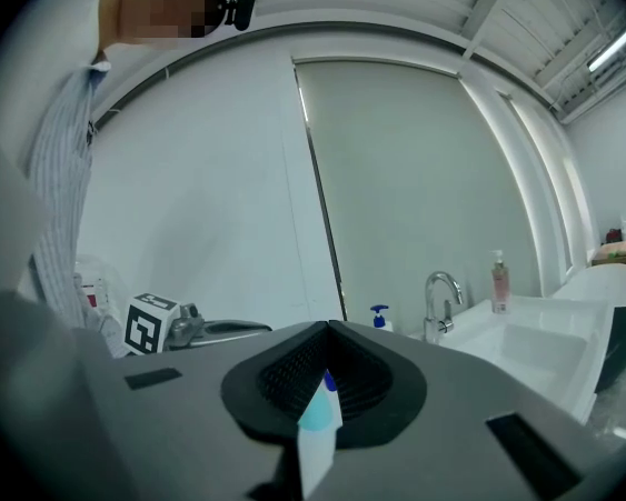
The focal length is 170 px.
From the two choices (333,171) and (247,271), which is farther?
(333,171)

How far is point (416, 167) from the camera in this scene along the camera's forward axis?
71.2 cm

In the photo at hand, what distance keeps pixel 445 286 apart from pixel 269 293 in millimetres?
759

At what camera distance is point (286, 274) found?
0.520 m

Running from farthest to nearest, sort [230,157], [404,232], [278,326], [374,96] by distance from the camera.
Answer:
[374,96] > [404,232] > [230,157] > [278,326]

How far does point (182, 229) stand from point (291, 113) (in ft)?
2.061

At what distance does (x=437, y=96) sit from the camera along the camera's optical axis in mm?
754

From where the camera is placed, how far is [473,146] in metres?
0.709

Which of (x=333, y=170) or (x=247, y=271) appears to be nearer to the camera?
(x=247, y=271)

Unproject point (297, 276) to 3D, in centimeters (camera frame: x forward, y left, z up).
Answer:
(51.6, 4.8, -7.9)

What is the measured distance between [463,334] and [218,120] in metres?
1.318

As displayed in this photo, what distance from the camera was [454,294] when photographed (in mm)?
322

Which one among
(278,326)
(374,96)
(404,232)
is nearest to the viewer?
(278,326)

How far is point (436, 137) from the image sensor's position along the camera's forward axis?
28.50 inches

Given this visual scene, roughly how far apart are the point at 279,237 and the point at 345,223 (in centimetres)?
30.4

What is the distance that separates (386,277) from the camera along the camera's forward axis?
67.0cm

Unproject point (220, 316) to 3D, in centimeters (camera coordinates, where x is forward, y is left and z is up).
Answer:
(52.6, 31.4, -22.4)

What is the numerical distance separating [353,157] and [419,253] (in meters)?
0.559

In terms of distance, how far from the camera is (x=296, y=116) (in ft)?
1.858

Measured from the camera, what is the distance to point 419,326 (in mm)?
637

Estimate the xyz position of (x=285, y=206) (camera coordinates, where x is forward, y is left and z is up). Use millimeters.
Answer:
(537, 92, 145)

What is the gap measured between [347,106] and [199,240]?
1.020 meters

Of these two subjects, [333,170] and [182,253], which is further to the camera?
[333,170]
